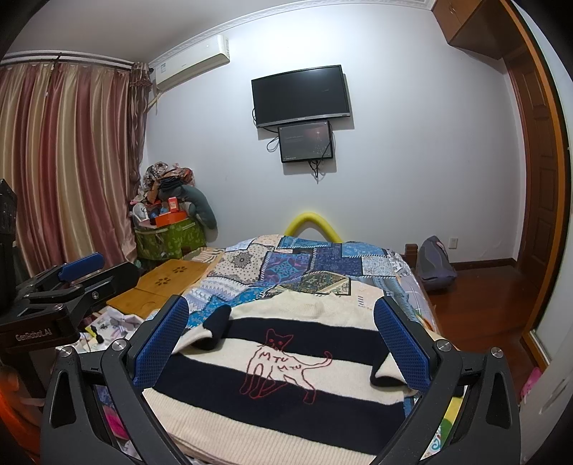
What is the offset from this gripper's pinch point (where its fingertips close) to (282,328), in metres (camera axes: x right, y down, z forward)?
(0.006, 0.162, 0.327)

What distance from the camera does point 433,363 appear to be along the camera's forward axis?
6.1 cm

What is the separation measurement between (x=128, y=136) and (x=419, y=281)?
2629 mm

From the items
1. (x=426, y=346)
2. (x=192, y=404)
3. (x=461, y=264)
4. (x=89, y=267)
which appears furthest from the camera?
(x=461, y=264)

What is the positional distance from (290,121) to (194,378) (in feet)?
5.392

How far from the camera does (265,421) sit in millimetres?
215

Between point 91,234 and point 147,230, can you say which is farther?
point 147,230

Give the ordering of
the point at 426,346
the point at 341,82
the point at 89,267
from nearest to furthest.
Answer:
the point at 426,346, the point at 89,267, the point at 341,82

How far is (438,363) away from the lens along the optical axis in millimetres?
60

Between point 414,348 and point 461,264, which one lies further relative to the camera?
point 461,264

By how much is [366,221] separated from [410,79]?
1.251 metres

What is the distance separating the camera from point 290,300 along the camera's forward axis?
536 mm

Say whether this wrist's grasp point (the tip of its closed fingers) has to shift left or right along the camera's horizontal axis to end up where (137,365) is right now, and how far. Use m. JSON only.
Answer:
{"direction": "left", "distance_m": 0.057}

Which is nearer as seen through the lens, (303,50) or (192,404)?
(192,404)

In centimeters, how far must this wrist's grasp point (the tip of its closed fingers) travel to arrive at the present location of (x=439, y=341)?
9.1

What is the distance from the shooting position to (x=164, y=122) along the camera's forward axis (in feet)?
6.084

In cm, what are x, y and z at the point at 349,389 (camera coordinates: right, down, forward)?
(11.2, 24.1, 27.8)

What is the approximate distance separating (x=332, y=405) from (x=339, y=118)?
5.578 ft

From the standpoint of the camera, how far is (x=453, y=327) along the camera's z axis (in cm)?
93.6

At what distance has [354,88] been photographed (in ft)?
4.381

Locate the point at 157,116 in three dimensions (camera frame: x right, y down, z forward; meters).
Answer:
(-1.309, -1.303, 1.854)

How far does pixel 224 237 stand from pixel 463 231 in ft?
7.114

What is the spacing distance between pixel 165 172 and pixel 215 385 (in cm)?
193.3

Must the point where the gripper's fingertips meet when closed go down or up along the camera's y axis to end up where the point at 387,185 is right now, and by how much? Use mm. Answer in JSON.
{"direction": "up", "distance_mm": 430}

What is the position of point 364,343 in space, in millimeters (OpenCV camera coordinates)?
(171, 213, 384)

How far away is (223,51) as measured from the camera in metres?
1.376

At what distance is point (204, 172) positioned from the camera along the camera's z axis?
74.58 inches
